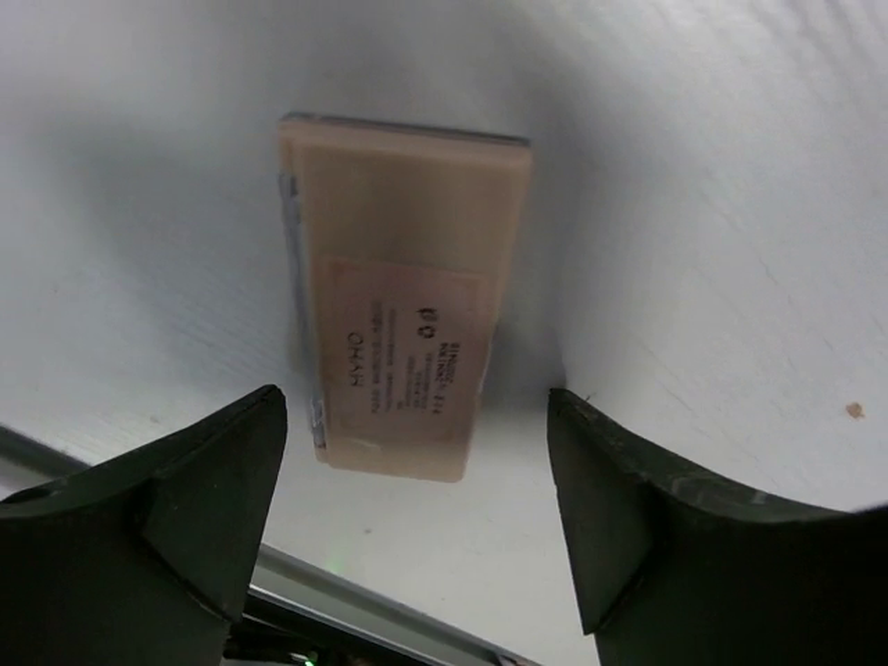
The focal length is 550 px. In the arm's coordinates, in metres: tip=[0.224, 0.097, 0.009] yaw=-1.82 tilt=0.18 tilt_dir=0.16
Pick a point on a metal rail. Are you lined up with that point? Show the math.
Metal rail: pixel (362, 591)
Going straight down, the gripper lands at: (413, 399)
Gap right in the image ≈ -0.031 m
Gap up in the image ≈ -0.150 m
Image right, in the arm's axes = (cos(yaw), sin(yaw)) = (cos(-1.82), sin(-1.82)) = (-0.247, -0.969)
Image up, in the arm's axes = (-sin(yaw), cos(yaw)) = (0.969, -0.247)
Move = gap right × image right + gap up × image up = -0.031 × (-0.247, -0.969) + (-0.150) × (0.969, -0.247) = (-0.138, 0.067) m
Goal = tip + move = (0.224, 0.097) + (-0.138, 0.067) = (0.086, 0.164) m
Length of the move = √((-0.138)² + 0.067²) = 0.153 m
Lined up (within 0.02 m)? 0.153 ≥ 0.02, so no
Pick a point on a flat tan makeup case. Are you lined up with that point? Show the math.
Flat tan makeup case: pixel (401, 276)
Going straight down, the gripper lands at: (413, 399)
Gap right in the image ≈ 0.000 m
Gap up in the image ≈ 0.046 m
Image right, in the arm's axes = (cos(yaw), sin(yaw)) = (cos(-1.82), sin(-1.82)) = (-0.247, -0.969)
Image up, in the arm's axes = (-sin(yaw), cos(yaw)) = (0.969, -0.247)
Move = gap right × image right + gap up × image up = 0.000 × (-0.247, -0.969) + 0.046 × (0.969, -0.247) = (0.045, -0.011) m
Goal = tip + move = (0.224, 0.097) + (0.045, -0.011) = (0.269, 0.086) m
Length of the move = √(0.045² + (-0.011)²) = 0.046 m
Lined up (within 0.02 m)? 0.046 ≥ 0.02, so no
